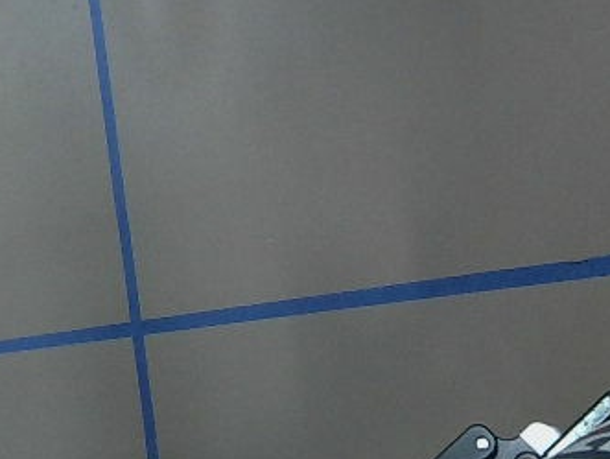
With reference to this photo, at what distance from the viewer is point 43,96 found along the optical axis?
63.5cm

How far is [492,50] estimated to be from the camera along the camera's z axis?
44.2cm

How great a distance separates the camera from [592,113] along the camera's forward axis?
0.413 m

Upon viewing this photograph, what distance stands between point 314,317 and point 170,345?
0.383 feet

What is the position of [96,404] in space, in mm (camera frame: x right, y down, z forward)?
(-147, 124, 608)

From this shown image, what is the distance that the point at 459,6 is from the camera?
0.453m

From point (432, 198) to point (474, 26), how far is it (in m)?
0.092

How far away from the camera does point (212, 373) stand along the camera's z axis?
548 mm

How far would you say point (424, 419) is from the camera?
46.3 centimetres

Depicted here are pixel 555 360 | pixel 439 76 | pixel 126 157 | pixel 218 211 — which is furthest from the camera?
pixel 126 157

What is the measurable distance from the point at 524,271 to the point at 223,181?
20.4cm

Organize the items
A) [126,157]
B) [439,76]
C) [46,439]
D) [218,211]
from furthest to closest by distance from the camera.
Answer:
[46,439], [126,157], [218,211], [439,76]

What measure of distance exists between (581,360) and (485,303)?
58 millimetres

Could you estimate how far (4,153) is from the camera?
0.659 metres

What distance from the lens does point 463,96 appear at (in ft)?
1.481

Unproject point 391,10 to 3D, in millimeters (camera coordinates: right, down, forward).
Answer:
(48, -121, 476)

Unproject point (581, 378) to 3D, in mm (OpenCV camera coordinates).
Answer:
(138, 75, 414)

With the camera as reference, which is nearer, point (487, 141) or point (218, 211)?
point (487, 141)

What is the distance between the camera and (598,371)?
40.9 cm

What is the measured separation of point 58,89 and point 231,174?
0.553 ft

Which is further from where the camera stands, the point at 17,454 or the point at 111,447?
the point at 17,454

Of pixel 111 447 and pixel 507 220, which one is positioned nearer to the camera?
pixel 507 220

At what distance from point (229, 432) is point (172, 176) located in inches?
6.70
